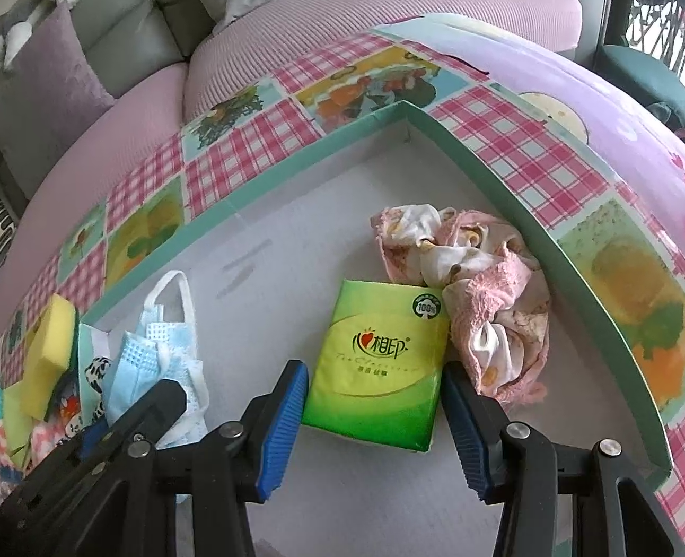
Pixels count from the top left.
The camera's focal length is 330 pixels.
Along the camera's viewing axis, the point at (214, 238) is 19.8 cm out.
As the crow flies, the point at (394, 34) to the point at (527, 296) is 31.5 cm.
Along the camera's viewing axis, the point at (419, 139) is 17.6 cm out.
